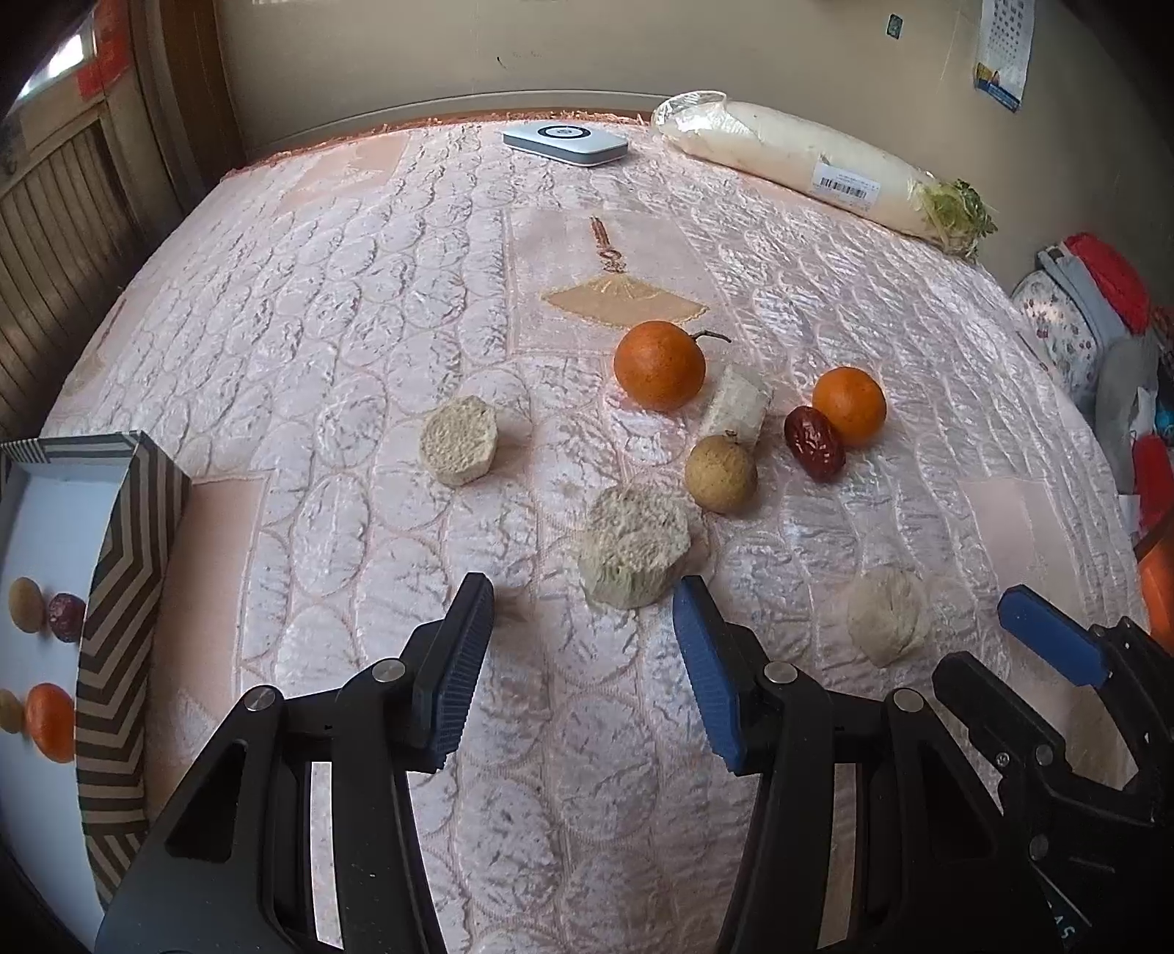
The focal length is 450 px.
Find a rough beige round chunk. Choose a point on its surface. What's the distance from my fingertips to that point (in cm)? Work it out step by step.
Where the fingertips would meet: pixel (579, 597), depth ≈ 13.1 cm
Rough beige round chunk: pixel (633, 551), depth ≈ 11.7 cm
Forward = object depth - fingertip depth = 11.7 - 13.1 = -1.4 cm
Right of the fingertips ≈ 1.4 cm
Down from the fingertips ≈ -1.6 cm
Total distance = sqrt(forward^2 + right^2 + down^2) = sqrt((-1.4)^2 + 1.4^2 + (-1.6)^2) = 2.5 cm
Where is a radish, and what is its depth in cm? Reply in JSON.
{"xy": [817, 160], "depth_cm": 25.4}
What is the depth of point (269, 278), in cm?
20.3
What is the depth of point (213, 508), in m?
0.132
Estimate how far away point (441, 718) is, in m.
0.071
